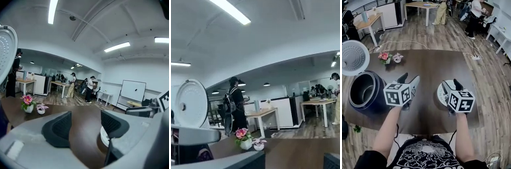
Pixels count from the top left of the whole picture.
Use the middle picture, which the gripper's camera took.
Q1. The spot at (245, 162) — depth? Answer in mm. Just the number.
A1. 63

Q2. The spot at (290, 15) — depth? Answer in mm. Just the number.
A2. 2704

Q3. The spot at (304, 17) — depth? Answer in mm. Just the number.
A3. 2526

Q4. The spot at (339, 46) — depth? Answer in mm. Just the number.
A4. 1957

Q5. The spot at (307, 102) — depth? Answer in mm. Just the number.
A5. 2934

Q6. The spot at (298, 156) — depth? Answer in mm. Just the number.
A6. 353

